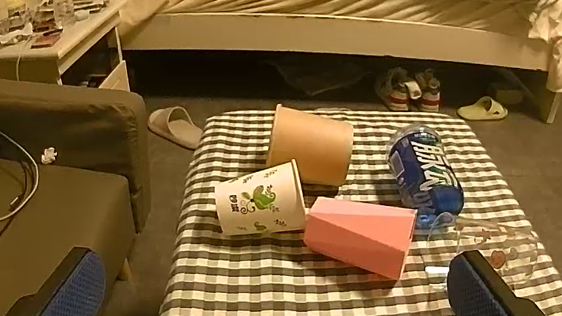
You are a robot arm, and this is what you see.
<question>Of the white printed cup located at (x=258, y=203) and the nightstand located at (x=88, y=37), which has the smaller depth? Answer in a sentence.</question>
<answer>Of the white printed cup located at (x=258, y=203) and the nightstand located at (x=88, y=37), the one in front from the camera's view is the white printed cup.</answer>
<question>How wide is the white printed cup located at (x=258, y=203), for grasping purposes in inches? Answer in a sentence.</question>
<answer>The white printed cup located at (x=258, y=203) measures 3.1 inches across.</answer>
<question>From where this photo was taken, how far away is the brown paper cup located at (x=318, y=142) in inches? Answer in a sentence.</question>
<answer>The brown paper cup located at (x=318, y=142) sits 17.0 inches from the camera.</answer>
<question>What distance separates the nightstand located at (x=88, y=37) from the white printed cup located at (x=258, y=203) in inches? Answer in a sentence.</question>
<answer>The estimated distance from the white printed cup located at (x=258, y=203) to the nightstand located at (x=88, y=37) is 38.1 inches.</answer>
